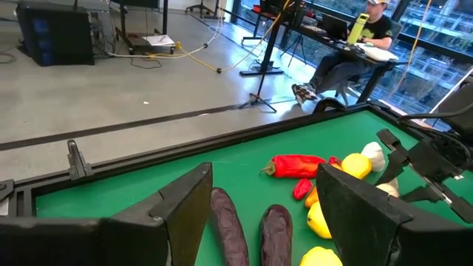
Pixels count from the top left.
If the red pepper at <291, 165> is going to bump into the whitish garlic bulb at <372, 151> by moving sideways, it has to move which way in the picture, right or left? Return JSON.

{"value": "right"}

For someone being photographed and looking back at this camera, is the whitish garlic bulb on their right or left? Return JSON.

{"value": "left"}

